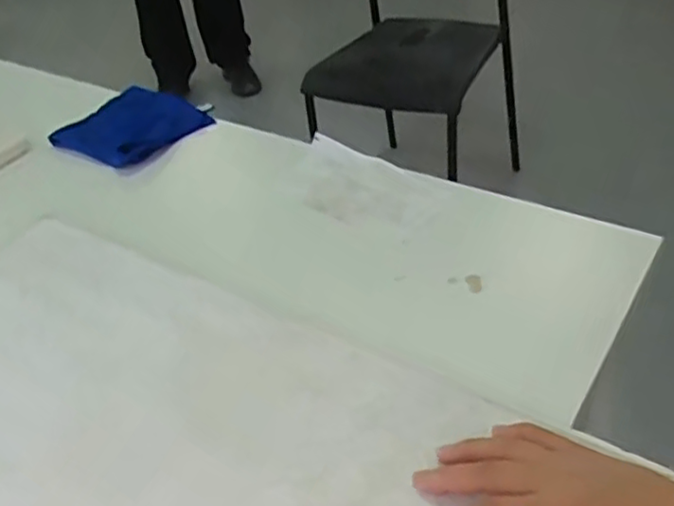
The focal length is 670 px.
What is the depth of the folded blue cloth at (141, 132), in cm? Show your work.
Edge pixels: (48, 139), (214, 120)
Physical span ≈ 19.9 cm
Span in the image = √((214 − 48)² + (139 − 120)²) = 167 px
Distance = focal length × physical span / span in the image = 670 × 19.9 / 167 = 79.8 cm
